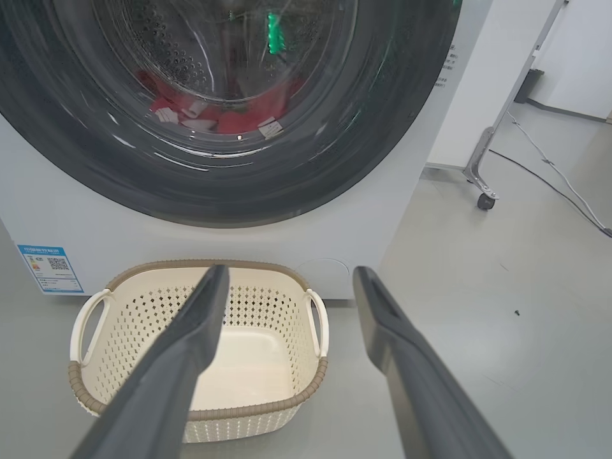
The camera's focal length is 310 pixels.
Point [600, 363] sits 63.0 cm from the camera.
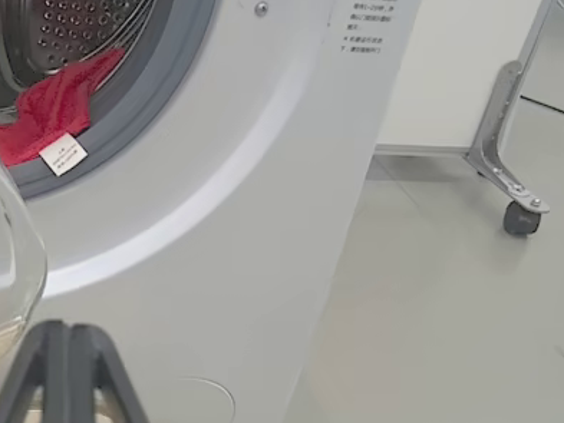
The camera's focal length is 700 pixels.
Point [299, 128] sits 50.6 cm from the camera.
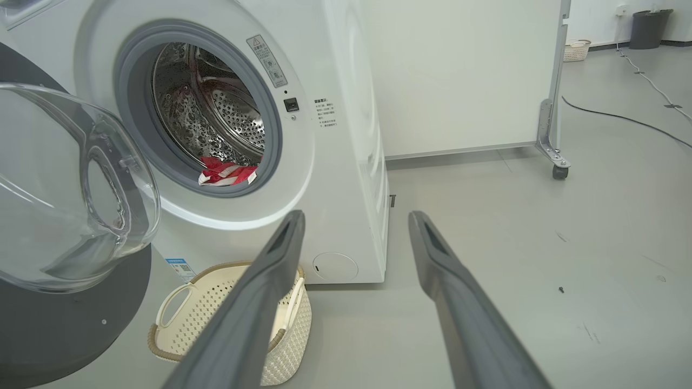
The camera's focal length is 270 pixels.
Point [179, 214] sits 60.2 cm from the camera.
